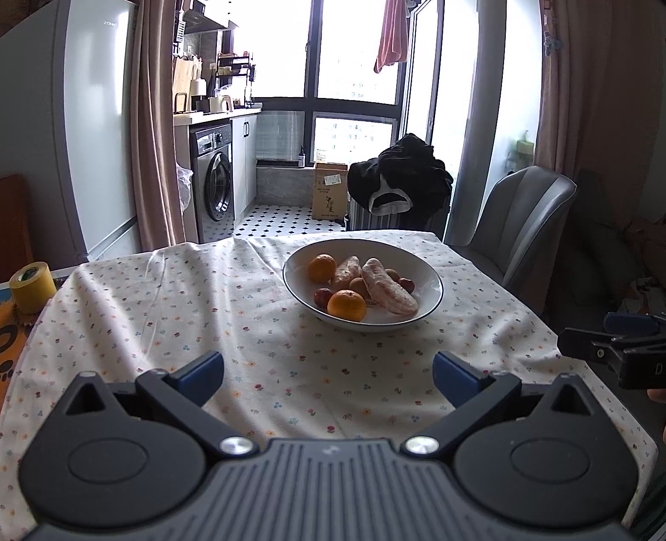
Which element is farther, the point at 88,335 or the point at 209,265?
the point at 209,265

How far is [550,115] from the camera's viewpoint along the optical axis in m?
0.894

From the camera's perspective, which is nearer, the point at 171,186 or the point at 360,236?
the point at 360,236

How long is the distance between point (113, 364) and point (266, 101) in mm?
2794

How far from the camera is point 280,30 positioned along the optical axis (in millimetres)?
2190

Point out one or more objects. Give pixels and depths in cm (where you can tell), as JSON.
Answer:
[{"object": "grey chair", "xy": [521, 224], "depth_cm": 104.2}, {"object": "white bowl", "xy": [428, 277], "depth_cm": 42.2}, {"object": "yellow tape roll", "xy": [33, 288]}]

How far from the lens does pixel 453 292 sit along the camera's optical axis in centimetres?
44.3

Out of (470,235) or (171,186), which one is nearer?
(171,186)

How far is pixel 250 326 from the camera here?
1.154 ft

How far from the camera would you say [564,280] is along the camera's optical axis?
3.712ft

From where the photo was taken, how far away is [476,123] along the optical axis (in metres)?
1.137

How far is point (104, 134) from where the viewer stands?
756 mm

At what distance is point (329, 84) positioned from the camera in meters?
2.432

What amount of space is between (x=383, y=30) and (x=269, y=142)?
4.796 feet

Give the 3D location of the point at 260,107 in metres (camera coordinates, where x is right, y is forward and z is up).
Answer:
(-0.628, 2.479, 1.435)

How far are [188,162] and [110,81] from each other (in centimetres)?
72.1

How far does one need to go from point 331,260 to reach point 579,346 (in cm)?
32.1

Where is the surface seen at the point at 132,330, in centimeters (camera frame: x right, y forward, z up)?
(-23.8, 31.7, -7.0)
